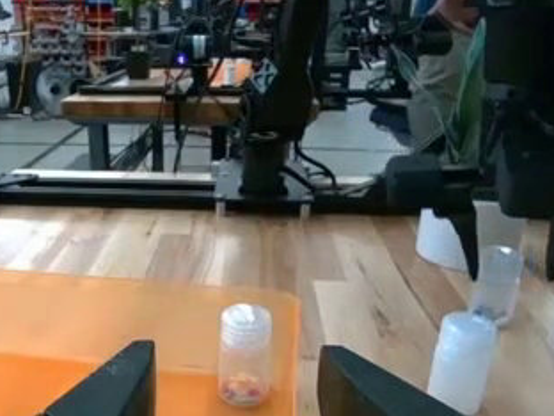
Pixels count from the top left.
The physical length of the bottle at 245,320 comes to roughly 6.7 cm.
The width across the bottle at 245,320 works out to 3.2 cm.
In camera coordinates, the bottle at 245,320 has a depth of 36.6 cm.
